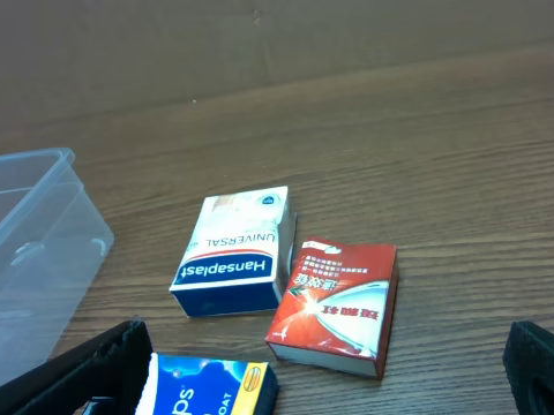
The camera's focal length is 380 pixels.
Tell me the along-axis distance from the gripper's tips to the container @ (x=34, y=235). 165 millimeters.
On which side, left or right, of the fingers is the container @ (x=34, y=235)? Left.
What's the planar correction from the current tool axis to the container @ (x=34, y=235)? Left: 213 millimeters; down: 62 millimeters.
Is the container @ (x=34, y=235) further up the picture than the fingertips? Yes.
